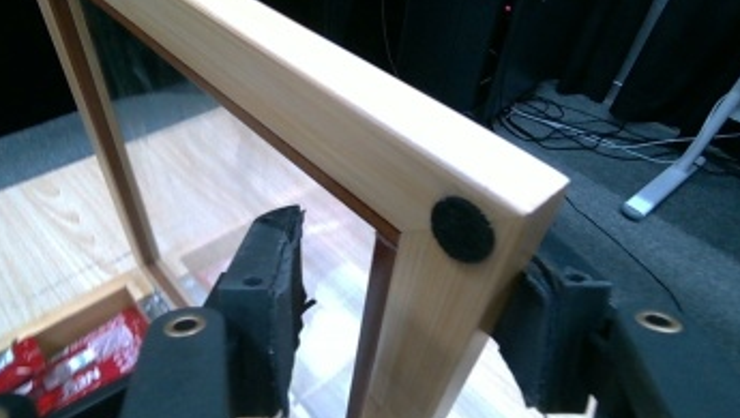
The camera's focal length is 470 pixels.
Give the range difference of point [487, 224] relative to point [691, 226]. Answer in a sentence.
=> I'd say -145.4 centimeters.
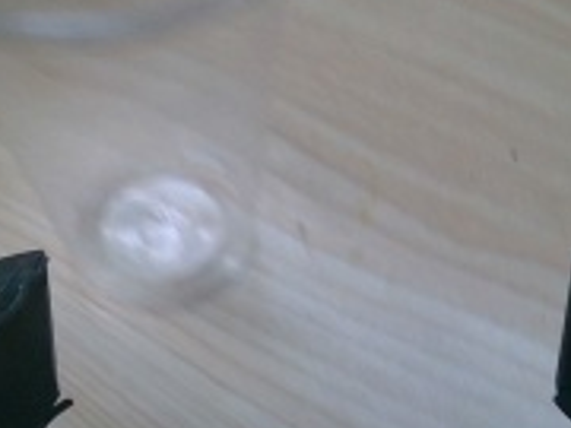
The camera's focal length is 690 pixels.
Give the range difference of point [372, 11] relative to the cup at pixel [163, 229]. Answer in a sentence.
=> I'd say 6.2 centimeters.
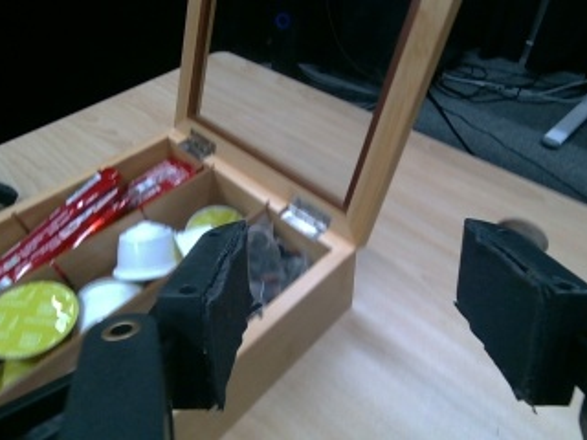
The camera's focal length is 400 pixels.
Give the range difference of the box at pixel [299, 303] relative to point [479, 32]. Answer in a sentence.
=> I'd say -169.2 centimeters.
